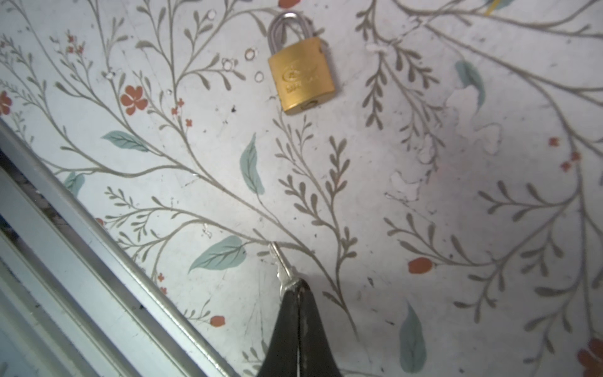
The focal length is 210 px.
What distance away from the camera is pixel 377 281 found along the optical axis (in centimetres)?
9.9

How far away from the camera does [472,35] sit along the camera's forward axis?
0.091 metres

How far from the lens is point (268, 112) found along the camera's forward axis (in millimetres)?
105

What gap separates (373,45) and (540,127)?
0.077 metres

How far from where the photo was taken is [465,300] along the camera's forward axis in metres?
0.093

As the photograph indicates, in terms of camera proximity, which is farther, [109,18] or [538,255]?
[109,18]

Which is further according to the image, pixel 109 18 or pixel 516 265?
pixel 109 18

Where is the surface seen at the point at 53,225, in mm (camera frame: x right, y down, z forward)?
(-146, 24, 125)

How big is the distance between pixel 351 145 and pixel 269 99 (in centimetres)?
4.5

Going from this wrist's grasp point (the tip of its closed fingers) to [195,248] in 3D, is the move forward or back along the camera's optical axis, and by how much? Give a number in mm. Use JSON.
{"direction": "forward", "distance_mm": 17}

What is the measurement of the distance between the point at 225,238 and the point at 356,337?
0.258 feet

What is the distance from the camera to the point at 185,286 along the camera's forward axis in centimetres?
11.3

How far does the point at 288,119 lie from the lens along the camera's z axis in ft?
0.340

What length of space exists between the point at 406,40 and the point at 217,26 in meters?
0.093

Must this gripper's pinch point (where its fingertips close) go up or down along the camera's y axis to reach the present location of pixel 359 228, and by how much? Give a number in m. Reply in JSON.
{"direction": "up", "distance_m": 0.031}

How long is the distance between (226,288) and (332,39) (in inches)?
5.02

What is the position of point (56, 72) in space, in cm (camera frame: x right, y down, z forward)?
(-14.3, -6.1, 12.3)

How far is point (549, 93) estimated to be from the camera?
0.287 feet

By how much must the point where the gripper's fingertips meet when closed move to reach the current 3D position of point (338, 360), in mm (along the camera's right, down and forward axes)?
(20, 29, 7)

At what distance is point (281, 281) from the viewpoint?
0.105 meters

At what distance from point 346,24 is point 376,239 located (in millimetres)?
96

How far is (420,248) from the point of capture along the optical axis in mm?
96

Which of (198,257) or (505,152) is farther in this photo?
(198,257)

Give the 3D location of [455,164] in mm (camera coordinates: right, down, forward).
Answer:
(69, -8, 93)

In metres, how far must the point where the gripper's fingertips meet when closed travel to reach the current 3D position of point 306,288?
0.010
